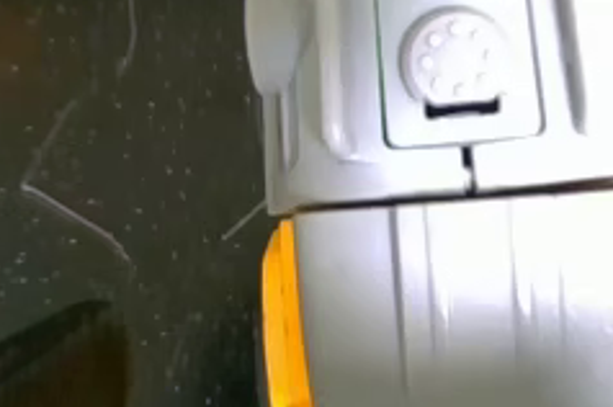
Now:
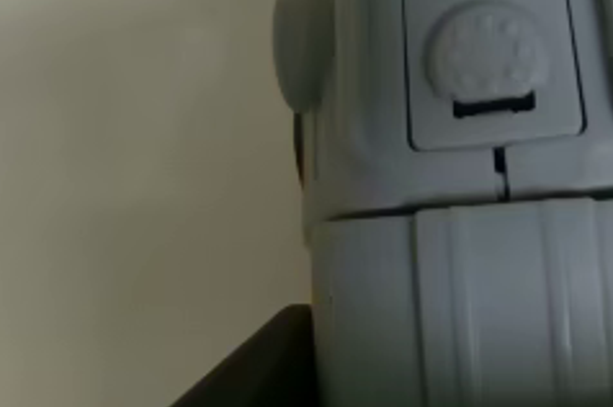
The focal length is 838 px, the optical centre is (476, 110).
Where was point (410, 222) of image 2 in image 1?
moved
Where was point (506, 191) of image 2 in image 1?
moved
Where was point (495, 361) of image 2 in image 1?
moved
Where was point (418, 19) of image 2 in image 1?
moved
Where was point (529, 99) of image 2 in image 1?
moved
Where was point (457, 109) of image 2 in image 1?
moved
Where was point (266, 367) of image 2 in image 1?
on the gripper
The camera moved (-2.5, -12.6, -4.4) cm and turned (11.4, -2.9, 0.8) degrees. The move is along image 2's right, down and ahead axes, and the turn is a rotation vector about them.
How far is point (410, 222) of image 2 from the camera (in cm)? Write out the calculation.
Match in image 1: it moved, so can't triangulate
Estimated depth ≈ 8.5 cm
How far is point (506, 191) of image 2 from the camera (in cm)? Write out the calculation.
Match in image 1: it moved, so can't triangulate
Estimated depth ≈ 8.7 cm
